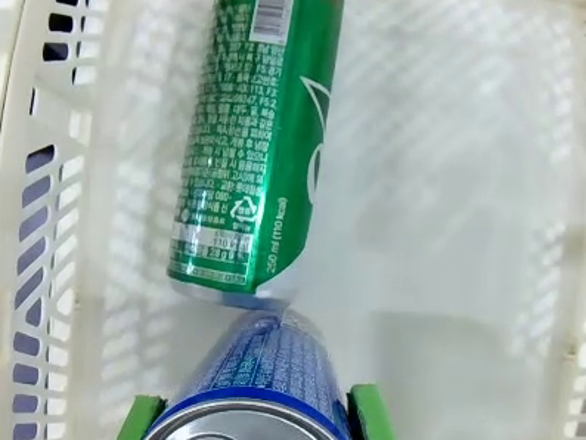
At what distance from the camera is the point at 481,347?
23.6 centimetres

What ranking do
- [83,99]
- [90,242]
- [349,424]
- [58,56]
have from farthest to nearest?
[90,242] > [83,99] > [58,56] > [349,424]

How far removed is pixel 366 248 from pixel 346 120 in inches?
2.26

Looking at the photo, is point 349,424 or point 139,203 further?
point 139,203

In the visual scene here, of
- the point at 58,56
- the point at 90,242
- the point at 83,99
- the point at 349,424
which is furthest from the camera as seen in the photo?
the point at 90,242

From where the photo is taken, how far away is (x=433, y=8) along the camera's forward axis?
0.238 metres

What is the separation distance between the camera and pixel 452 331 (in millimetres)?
236

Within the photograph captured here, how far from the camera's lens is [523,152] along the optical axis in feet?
0.783

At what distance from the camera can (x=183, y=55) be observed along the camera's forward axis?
23.3 cm

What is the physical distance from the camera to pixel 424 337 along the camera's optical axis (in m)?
0.235

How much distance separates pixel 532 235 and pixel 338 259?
9.4cm

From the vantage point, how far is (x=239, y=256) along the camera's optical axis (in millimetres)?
173

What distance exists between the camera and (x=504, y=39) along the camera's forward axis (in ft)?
0.784

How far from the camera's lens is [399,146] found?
0.775 feet

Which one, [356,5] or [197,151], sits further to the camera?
[356,5]

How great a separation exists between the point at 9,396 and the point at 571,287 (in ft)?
0.815

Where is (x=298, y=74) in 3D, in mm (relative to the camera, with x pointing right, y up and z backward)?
(2, 50, -178)

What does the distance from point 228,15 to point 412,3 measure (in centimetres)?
10.2

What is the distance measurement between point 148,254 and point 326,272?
79 millimetres

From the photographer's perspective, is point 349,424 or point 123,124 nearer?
point 349,424

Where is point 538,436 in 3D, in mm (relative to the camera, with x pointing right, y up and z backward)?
(126, -105, -236)

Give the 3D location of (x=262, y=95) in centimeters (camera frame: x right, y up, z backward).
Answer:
(-1.0, 4.2, -17.5)

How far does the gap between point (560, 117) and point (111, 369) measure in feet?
0.806
